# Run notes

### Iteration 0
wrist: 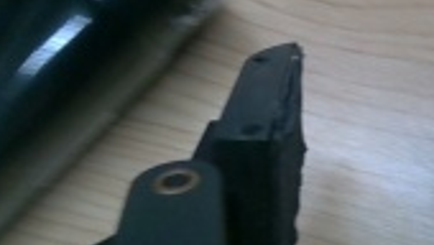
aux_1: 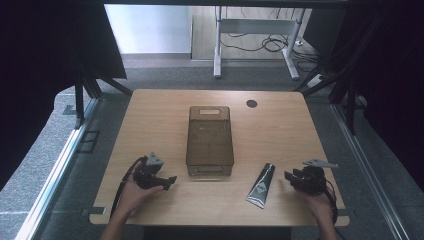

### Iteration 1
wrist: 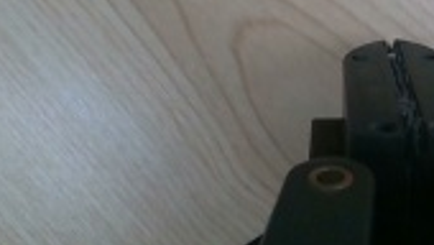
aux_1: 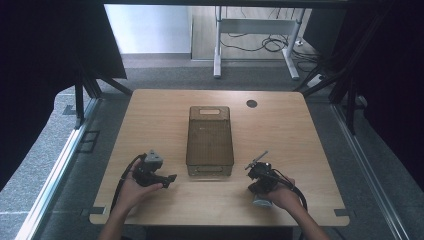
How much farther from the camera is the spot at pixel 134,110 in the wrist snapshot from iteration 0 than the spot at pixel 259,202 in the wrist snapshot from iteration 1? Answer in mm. 30 mm
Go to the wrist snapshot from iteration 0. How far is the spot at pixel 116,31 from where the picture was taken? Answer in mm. ~128 mm
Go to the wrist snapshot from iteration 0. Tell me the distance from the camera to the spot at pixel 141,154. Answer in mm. ~145 mm
